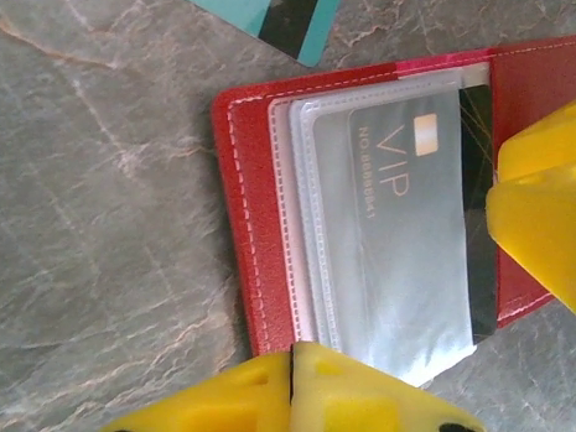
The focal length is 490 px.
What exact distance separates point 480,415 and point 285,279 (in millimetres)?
123

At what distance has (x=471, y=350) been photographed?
0.173 metres

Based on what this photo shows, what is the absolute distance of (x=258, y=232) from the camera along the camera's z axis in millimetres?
119

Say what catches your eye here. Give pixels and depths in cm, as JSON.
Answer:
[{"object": "grey VIP card", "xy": [398, 227], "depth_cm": 14.3}]

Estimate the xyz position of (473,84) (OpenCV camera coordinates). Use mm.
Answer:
(59, -42, 152)

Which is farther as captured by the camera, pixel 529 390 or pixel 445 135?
pixel 529 390

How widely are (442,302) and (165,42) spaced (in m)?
0.116

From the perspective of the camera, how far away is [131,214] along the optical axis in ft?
0.357

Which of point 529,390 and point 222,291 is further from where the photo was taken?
point 529,390

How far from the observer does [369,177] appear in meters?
0.134

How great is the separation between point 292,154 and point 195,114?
0.025m

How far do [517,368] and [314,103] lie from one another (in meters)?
0.156

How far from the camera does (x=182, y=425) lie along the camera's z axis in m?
0.068

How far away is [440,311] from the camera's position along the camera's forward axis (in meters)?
0.160

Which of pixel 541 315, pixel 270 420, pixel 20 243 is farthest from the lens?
pixel 541 315

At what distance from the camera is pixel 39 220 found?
0.325 ft

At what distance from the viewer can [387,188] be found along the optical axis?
0.453 ft

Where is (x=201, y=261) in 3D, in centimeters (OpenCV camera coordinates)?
(-2.1, 1.1, 12.0)
